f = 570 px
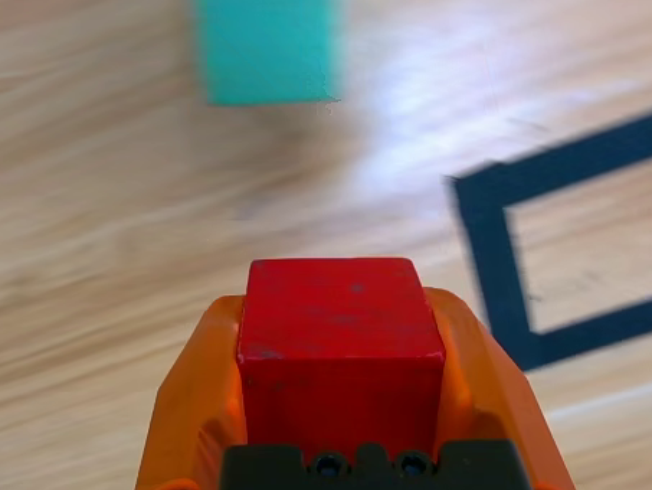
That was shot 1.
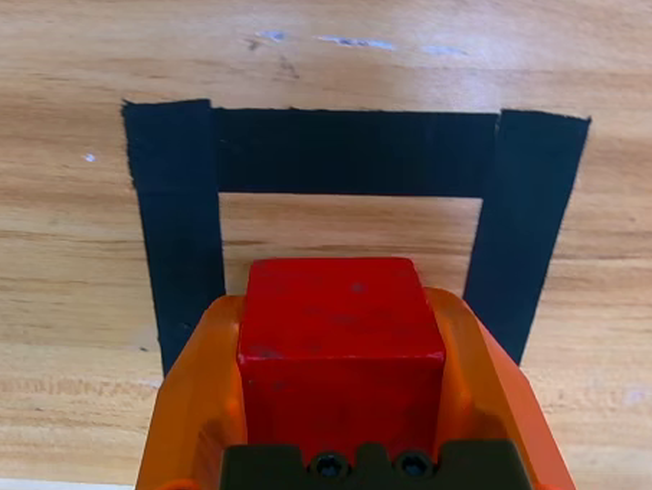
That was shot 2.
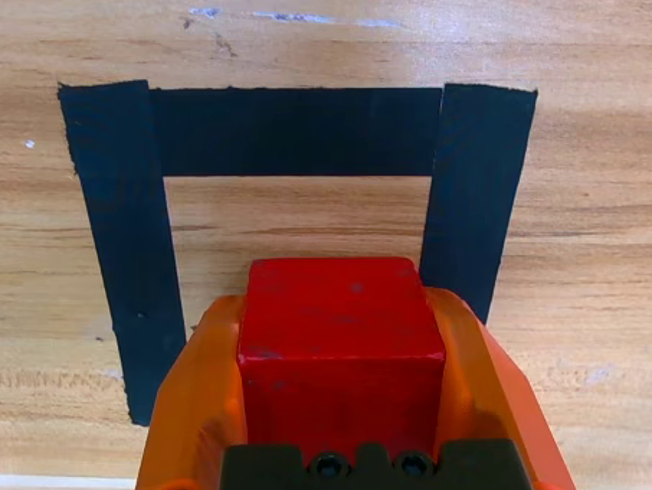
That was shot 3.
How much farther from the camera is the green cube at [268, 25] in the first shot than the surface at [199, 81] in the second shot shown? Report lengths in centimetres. 4.1
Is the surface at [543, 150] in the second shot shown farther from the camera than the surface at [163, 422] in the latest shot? yes
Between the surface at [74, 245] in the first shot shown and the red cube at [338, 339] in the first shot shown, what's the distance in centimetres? 16.0
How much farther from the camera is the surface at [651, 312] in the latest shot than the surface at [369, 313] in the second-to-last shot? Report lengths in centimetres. 3.4
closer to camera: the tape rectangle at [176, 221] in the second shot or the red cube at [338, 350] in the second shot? red cube
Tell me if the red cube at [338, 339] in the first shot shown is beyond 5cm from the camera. yes
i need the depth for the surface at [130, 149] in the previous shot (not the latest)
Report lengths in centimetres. 13.0
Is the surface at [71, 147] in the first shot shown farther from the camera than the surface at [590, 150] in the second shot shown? yes
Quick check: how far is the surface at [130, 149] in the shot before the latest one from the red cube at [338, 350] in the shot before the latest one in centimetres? 6.7
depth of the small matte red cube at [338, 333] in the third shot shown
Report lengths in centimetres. 11.2
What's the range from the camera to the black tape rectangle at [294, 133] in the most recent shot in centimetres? 12.7
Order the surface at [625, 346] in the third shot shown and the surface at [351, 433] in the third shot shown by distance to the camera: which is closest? surface at [351, 433] in the third shot shown
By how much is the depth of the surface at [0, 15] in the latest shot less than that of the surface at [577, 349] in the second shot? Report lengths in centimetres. 4.2
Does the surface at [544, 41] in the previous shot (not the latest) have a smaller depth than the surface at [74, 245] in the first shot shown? yes
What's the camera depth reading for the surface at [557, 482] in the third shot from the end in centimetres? 8.6
